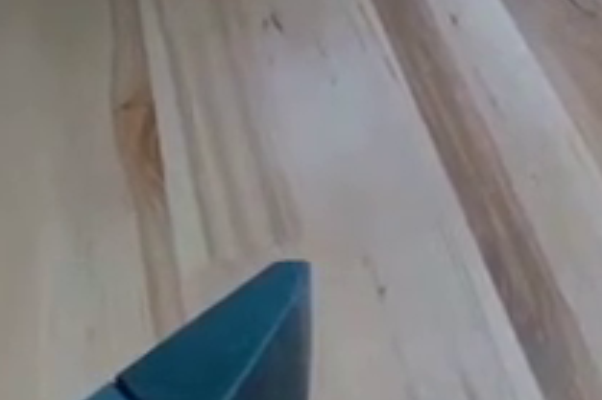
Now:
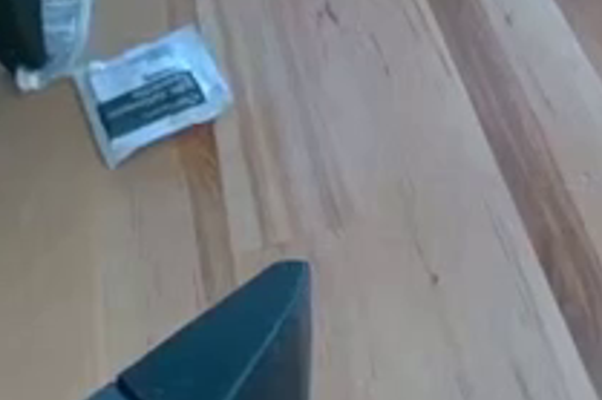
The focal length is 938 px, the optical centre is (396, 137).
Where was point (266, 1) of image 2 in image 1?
[212, 12]
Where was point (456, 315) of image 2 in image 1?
[404, 326]
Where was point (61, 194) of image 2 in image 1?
[6, 219]
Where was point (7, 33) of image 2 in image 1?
moved
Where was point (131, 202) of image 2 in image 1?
[76, 225]
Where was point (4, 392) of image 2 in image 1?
out of view
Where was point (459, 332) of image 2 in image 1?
[407, 344]
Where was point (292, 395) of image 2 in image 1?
on the gripper
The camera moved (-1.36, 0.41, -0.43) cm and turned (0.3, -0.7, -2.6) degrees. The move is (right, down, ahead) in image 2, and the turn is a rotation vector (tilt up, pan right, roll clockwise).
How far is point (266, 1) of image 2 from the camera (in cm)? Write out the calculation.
Same point in image 1: (212, 12)
Lens distortion: small
Without the rotation = (212, 12) rotated by (-0.3, 0.7, 2.6) degrees = (230, 9)
Parallax in x = 230 - 266 = -36 px
Pixels from centre = 230 - 396 = -166 px
Depth = (focal length * move right - pixels from centre * move ahead) / parallax = (938 * (-1.36) - (-166) * (-0.43)) / (-36) = (-1275.68 - 71.38) / (-36) = -1347.06 / (-36) = 37.4 cm
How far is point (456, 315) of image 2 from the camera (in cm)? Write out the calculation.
Same point in image 1: (404, 326)
Lens distortion: small
Without the rotation = (404, 326) rotated by (-0.3, 0.7, 2.6) degrees = (407, 332)
Parallax in x = 407 - 456 = -49 px
Pixels from centre = 407 - 396 = 11 px
Depth = (focal length * move right - pixels from centre * move ahead) / parallax = (938 * (-1.36) - 11 * (-0.43)) / (-49) = (-1275.68 - (-4.73)) / (-49) = -1270.95 / (-49) = 25.9 cm
